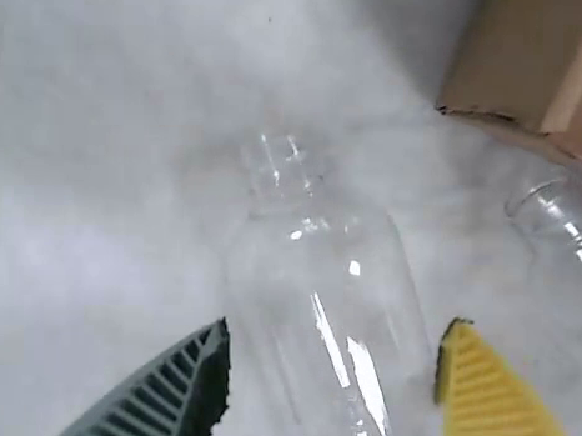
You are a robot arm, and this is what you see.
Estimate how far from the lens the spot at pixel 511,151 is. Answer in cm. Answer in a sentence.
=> The camera is 15.4 cm from the spot at pixel 511,151.
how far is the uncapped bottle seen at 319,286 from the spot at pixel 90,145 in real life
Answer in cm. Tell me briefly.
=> Estimated: 7.2 cm.
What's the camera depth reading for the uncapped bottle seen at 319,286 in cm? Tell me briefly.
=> Depth: 16.0 cm.
